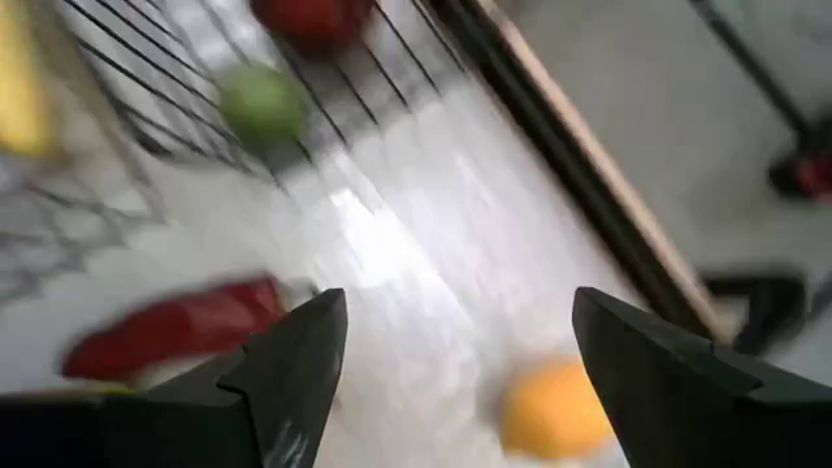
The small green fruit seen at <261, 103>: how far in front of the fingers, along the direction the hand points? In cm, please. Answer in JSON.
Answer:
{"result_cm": 16.3}
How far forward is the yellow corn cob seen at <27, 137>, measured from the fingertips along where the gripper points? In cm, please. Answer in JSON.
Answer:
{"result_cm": 14.4}
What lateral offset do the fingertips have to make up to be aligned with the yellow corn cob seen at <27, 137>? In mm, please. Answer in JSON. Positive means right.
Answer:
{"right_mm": -230}
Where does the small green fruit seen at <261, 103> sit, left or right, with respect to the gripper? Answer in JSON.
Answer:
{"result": "left"}
